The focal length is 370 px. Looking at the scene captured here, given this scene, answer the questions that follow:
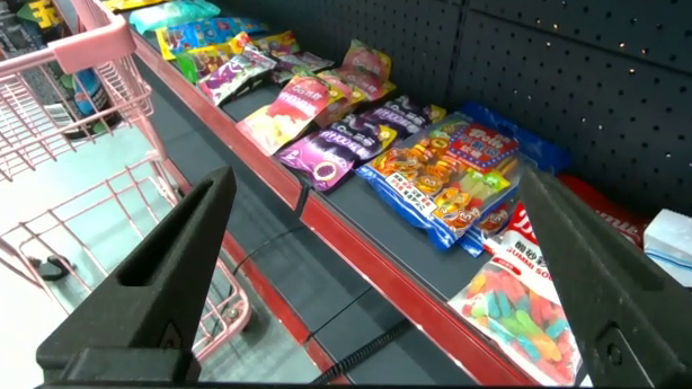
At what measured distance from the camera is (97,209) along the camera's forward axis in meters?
1.20

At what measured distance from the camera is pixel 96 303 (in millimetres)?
73

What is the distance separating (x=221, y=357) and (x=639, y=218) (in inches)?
32.91

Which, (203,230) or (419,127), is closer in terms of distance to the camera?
(203,230)

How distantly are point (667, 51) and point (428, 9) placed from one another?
0.30 m

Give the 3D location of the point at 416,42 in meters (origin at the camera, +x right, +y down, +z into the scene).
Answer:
(0.117, -0.251, 0.612)

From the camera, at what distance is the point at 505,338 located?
1.140 ft

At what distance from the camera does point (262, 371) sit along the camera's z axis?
2.727 ft

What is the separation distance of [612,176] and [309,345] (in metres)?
0.63

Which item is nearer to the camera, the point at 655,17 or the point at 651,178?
the point at 655,17

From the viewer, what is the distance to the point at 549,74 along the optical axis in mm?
469

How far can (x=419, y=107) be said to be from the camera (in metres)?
0.61

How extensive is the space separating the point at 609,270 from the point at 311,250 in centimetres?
87.0

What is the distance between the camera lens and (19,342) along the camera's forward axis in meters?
0.91

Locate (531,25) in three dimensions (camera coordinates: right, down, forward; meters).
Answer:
(0.229, -0.209, 0.456)

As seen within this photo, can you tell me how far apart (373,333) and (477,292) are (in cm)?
45.6

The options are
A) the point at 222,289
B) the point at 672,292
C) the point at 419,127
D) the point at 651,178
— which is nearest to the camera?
the point at 672,292

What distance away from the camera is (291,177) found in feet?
1.70

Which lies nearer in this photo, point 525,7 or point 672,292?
point 672,292

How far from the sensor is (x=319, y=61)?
772 mm

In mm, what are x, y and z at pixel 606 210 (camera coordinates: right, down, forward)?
(323, 20, 459)

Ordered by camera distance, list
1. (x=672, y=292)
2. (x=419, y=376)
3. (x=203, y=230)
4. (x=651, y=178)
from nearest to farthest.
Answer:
1. (x=672, y=292)
2. (x=203, y=230)
3. (x=651, y=178)
4. (x=419, y=376)

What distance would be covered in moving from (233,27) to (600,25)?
0.76 meters
